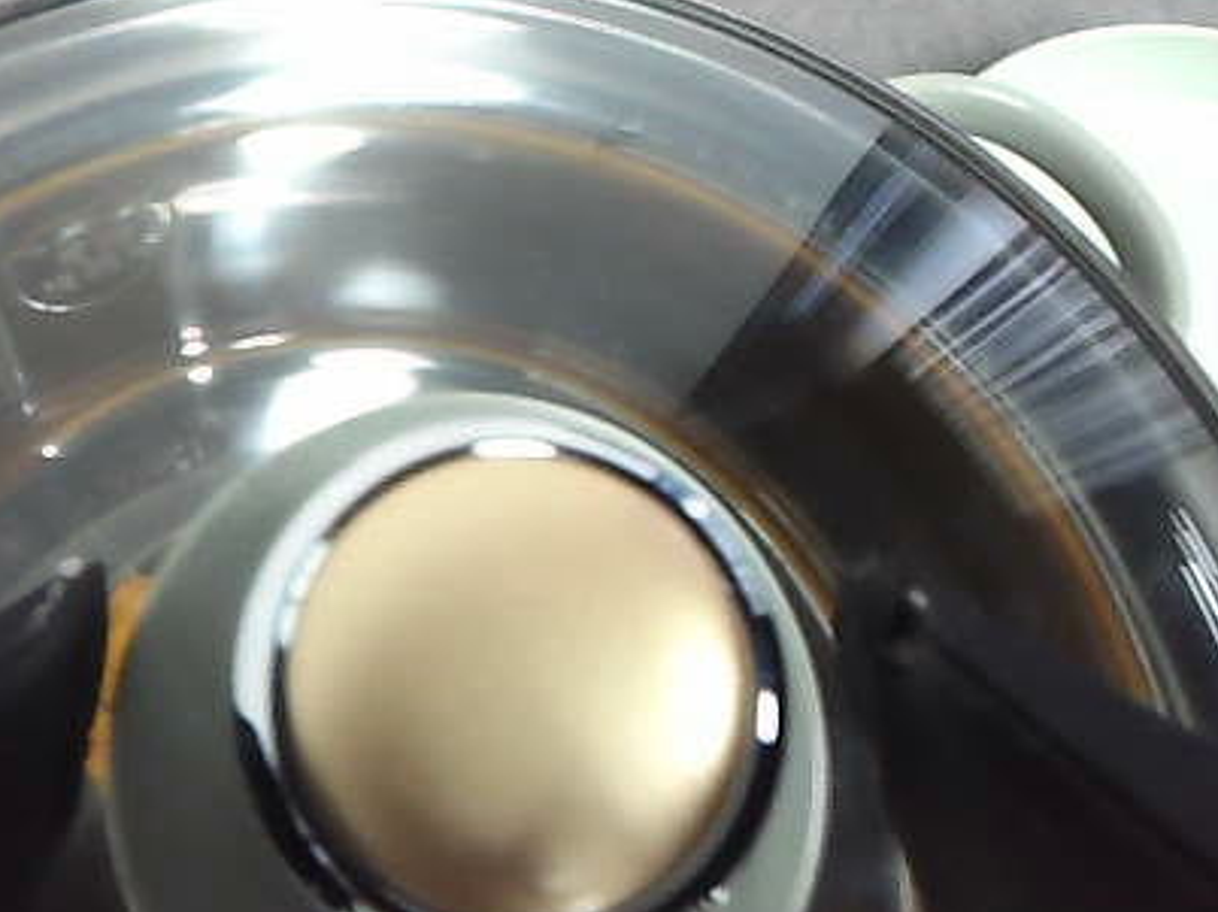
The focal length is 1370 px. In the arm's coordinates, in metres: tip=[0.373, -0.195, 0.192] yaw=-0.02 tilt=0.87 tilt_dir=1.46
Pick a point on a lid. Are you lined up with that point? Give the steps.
Lid: pixel (146, 225)
Going straight down, the gripper lands at: (476, 604)
Error right in the image: about -0.046 m
Error up in the image: about 0.076 m
Image right, in the arm's axes = (cos(yaw), sin(yaw)) = (cos(-0.02), sin(-0.02)) = (1.000, -0.020)
Image up, in the arm's axes = (-sin(yaw), cos(yaw)) = (0.020, 1.000)
Move = error right * image right + error up * image up = -0.046 * (1.000, -0.020) + 0.076 * (0.020, 1.000) = (-0.044, 0.077) m
Goal = tip + move = (0.373, -0.195) + (-0.044, 0.077) = (0.329, -0.118) m
Length of the move = sqrt((-0.044)^2 + 0.077^2) = 0.089 m
Lined up (within 0.02 m)? 0.089 >= 0.02, so no
